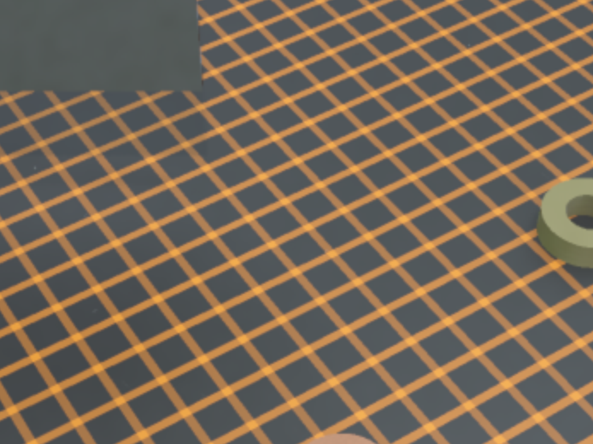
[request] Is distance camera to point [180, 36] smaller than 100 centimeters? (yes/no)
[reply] Yes.
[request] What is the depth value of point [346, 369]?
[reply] 73.2 centimeters.
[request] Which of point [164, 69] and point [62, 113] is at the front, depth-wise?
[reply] Point [164, 69].
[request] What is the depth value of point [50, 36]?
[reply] 74.2 centimeters.
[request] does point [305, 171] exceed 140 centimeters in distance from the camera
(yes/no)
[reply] No.
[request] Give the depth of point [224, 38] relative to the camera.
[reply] 95.4 centimeters.
